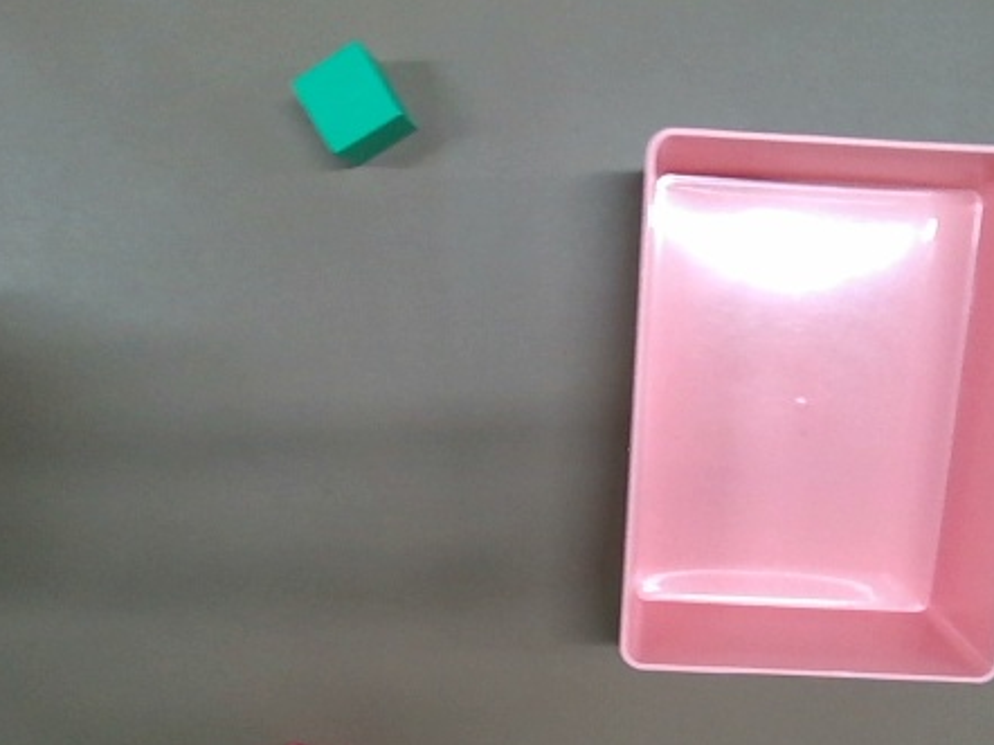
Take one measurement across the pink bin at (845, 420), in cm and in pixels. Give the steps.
True span ≈ 32.6 cm
Edges: (831, 675), (861, 140)
Apparent span = √((861 - 831)² + (675 - 140)²) = 536 px
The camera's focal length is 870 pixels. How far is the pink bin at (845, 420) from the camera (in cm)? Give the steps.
Distance from the camera = focal length × true span / apparent span = 870 × 32.6 / 536 = 52.9 cm
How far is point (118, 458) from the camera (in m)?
0.619
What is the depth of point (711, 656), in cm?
56.5
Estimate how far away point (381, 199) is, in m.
0.579
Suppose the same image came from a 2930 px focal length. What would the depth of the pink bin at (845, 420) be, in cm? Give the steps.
Distance from the camera = focal length × true span / apparent span = 2930 × 32.6 / 536 = 178.2 cm
